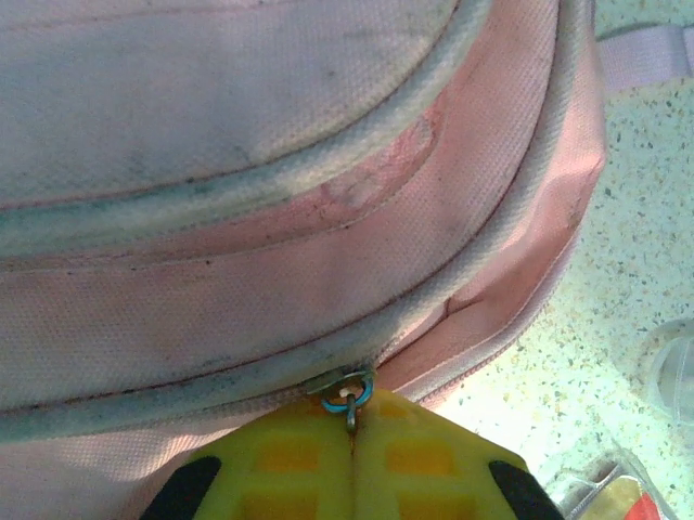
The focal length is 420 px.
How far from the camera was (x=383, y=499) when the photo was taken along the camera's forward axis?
54 mm

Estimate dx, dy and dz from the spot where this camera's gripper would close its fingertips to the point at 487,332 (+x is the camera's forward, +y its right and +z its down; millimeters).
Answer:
(14, 34, -16)

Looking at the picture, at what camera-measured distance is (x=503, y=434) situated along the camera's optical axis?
186 millimetres

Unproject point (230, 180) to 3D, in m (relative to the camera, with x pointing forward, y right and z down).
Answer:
(0.063, -0.017, -0.012)

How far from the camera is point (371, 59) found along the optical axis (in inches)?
2.71

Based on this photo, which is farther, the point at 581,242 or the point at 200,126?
the point at 581,242

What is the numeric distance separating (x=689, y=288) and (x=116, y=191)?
251 mm

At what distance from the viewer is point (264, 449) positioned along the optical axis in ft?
0.218

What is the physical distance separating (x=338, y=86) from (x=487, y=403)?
0.163 metres

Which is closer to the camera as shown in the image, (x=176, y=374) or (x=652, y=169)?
(x=176, y=374)

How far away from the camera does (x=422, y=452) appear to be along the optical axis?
0.215 ft

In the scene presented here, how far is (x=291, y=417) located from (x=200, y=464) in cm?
1.9

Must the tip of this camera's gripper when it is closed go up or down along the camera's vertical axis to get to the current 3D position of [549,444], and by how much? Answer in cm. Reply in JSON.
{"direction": "down", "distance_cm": 5.0}

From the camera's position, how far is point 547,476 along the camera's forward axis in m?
0.189

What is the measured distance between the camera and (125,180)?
0.061 metres

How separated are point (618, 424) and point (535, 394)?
4.6 cm

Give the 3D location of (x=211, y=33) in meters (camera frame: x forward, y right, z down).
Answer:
(0.070, -0.023, -0.038)

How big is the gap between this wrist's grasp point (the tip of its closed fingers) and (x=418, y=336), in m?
0.024

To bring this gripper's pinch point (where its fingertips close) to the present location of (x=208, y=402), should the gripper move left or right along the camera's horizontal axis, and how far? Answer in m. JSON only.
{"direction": "left", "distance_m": 0.024}

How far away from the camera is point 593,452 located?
194 millimetres

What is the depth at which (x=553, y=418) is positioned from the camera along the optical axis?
0.627 feet

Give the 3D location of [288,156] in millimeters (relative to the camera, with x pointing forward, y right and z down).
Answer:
(65, -9, -16)

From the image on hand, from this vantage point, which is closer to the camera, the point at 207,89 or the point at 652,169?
the point at 207,89

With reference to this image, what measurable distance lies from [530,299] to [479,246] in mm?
38
